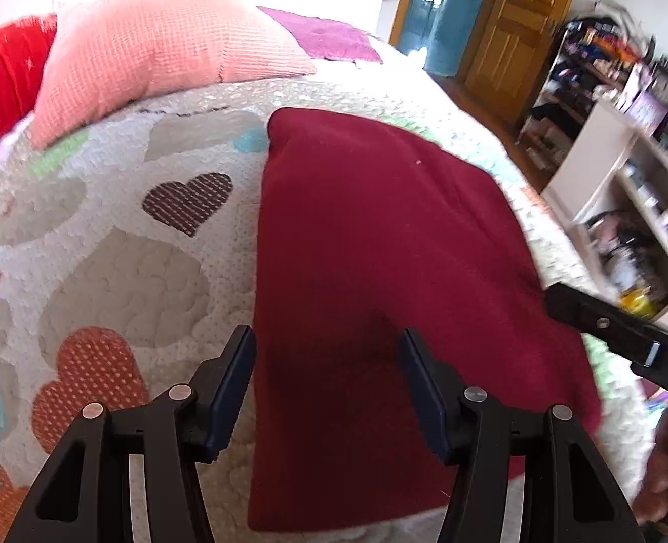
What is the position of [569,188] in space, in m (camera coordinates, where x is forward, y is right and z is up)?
(1.184, 1.174, 0.398)

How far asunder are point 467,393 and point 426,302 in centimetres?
7.2

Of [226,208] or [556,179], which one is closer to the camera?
[226,208]

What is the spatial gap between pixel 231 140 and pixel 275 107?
0.306ft

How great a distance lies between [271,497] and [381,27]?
2680mm

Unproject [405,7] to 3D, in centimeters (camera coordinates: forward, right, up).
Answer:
(179.7, 60.5, 211.8)

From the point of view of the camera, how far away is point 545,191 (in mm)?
1361

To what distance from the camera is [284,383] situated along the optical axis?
125 millimetres

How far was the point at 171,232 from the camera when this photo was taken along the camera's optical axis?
0.672ft

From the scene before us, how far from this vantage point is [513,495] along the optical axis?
12.5cm

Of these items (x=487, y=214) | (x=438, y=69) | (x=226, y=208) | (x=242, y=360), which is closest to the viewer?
(x=242, y=360)

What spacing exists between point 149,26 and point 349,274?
14.87 inches

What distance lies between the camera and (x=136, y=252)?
0.621 ft

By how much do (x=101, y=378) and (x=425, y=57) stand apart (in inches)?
130.63

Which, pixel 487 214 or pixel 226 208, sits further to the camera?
pixel 226 208

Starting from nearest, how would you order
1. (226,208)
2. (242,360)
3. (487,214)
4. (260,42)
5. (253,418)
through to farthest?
(242,360)
(253,418)
(487,214)
(226,208)
(260,42)

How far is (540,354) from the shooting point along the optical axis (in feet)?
0.46

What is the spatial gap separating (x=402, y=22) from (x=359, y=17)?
0.81m

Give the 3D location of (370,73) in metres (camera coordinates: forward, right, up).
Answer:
(0.490, 0.071, 0.365)

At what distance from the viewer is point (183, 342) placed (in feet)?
0.53

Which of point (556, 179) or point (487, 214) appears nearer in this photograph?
point (487, 214)

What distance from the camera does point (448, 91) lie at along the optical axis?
7.386ft

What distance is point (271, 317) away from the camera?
0.463 ft
